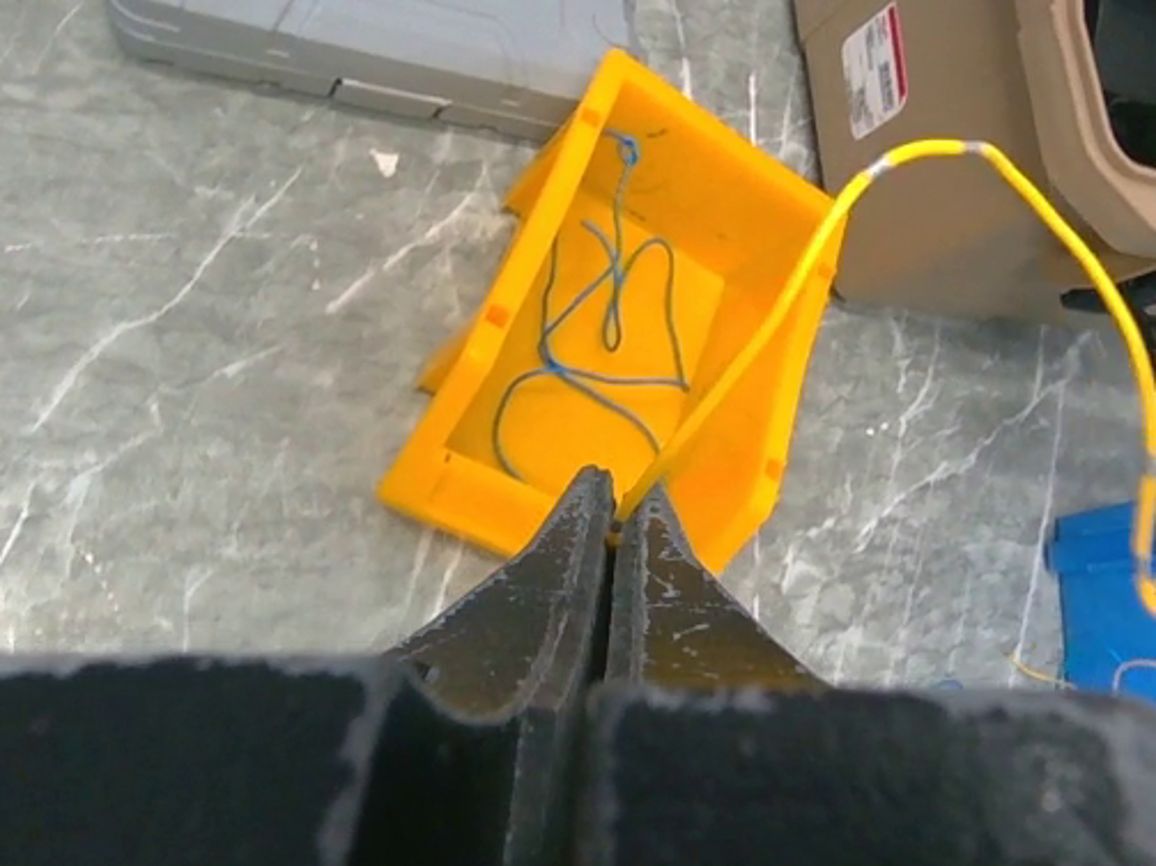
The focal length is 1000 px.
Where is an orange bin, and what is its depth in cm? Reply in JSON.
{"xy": [729, 230], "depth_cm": 43.3}
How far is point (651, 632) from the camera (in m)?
0.085
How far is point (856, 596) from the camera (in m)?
0.459
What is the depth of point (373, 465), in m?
0.363
